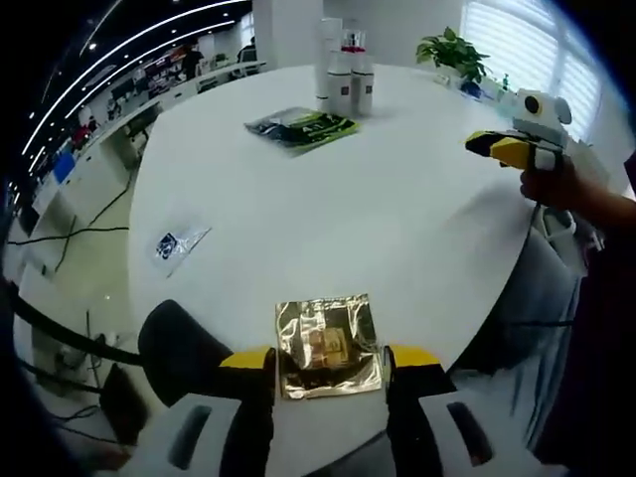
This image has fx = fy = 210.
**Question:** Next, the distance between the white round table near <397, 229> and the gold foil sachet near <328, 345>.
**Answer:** 10.6cm

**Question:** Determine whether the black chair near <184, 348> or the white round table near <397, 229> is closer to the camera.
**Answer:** the black chair

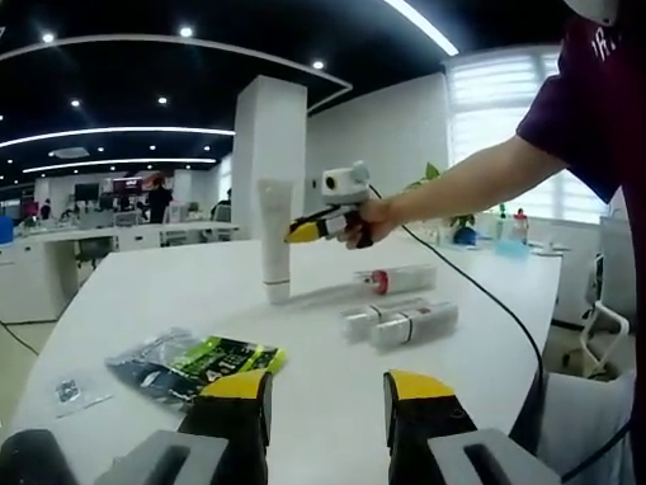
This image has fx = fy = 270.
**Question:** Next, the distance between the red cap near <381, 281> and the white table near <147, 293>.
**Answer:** 41.5cm

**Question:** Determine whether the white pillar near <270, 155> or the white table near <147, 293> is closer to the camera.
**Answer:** the white table

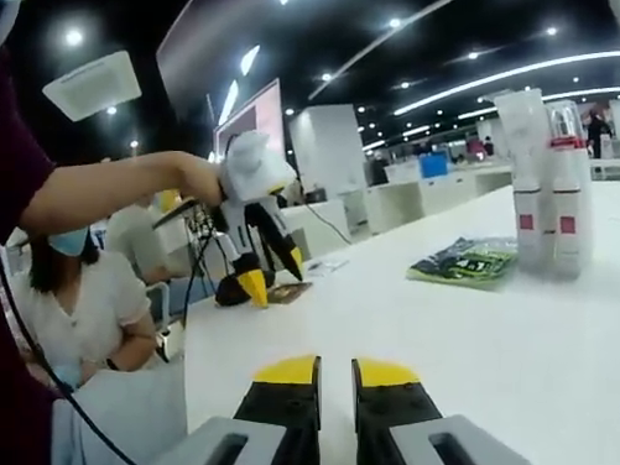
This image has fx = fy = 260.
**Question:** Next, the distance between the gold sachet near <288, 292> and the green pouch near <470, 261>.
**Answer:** 23.1cm

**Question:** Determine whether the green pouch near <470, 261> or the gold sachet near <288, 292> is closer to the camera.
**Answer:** the green pouch

